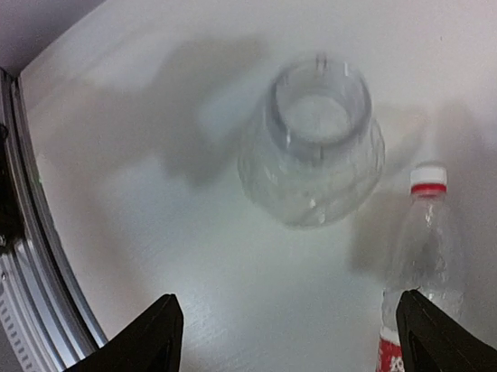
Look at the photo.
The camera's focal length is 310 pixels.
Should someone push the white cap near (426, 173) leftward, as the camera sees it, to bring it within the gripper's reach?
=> Yes
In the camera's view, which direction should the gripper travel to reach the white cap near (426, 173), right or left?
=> Right
